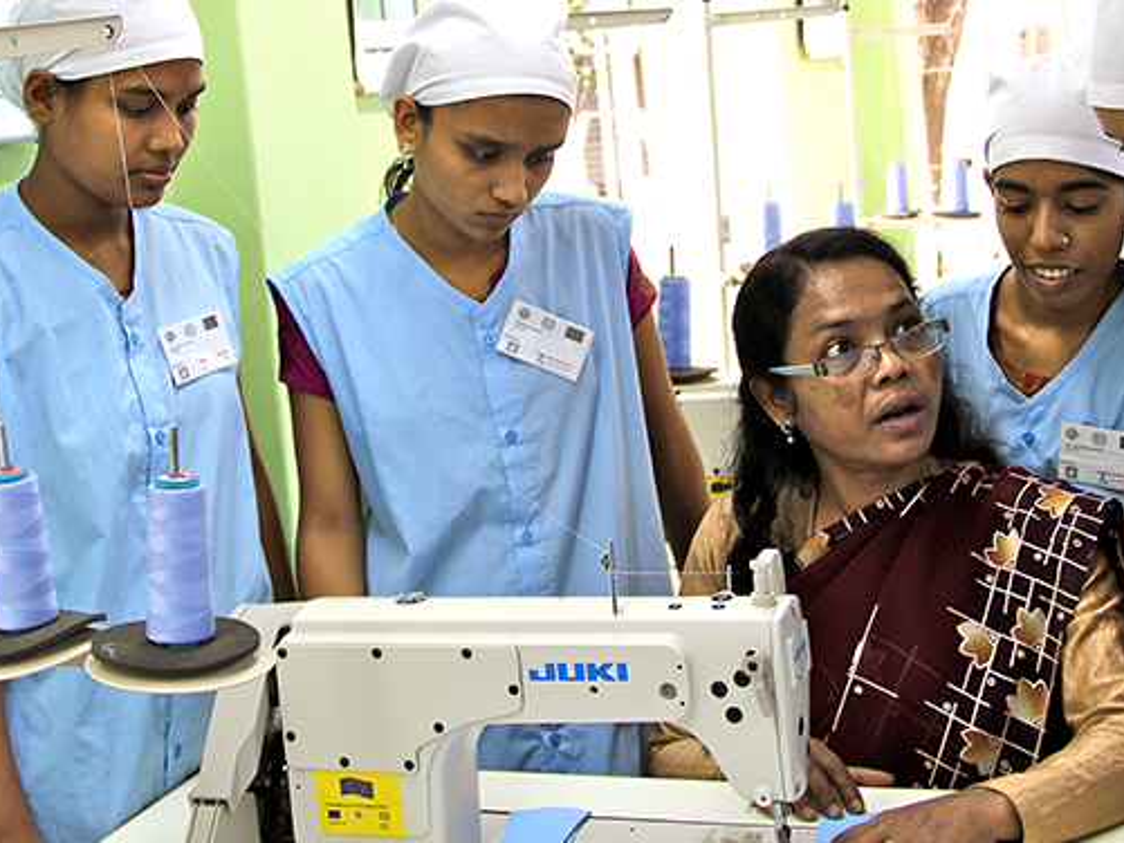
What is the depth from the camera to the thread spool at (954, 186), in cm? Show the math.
Opposite edges: (954, 159), (953, 214)
Actual size parallel to the image plane ~ 24.1 cm
Apparent size = sqrt((954 - 953)**2 + (214 - 159)**2) = 55 px
Focal length ~ 1280 px
Distance = focal length * actual size / apparent size = 1280 * 24.1 / 55 = 560.9 cm
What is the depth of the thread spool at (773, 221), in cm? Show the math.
Opposite edges: (767, 184), (769, 251)
Actual size parallel to the image plane ~ 24.4 cm
Apparent size = sqrt((769 - 767)**2 + (251 - 184)**2) = 67 px
Distance = focal length * actual size / apparent size = 1280 * 24.4 / 67 = 466.1 cm
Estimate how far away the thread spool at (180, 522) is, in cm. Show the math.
Opposite edges: (174, 424), (174, 646)
Actual size parallel to the image plane ~ 18.4 cm
Apparent size = 646 - 424 = 222 px
Distance = focal length * actual size / apparent size = 1280 * 18.4 / 222 = 106.1 cm
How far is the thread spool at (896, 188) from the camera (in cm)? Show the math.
Opposite edges: (896, 152), (902, 216)
Actual size parallel to the image plane ~ 28.5 cm
Apparent size = sqrt((902 - 896)**2 + (216 - 152)**2) = 64 px
Distance = focal length * actual size / apparent size = 1280 * 28.5 / 64 = 570.0 cm
